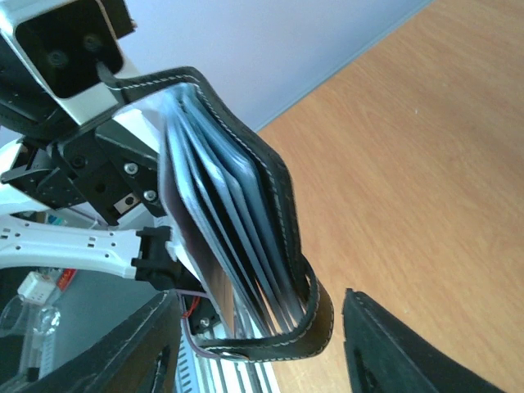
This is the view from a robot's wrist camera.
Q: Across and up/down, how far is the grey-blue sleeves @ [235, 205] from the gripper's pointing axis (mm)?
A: Move the gripper 8 millimeters left and 26 millimeters up.
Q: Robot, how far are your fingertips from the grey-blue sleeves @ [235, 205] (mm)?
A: It measures 32 millimeters.
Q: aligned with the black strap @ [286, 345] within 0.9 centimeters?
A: no
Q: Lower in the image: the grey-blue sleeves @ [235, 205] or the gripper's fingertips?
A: The gripper's fingertips are lower in the image.
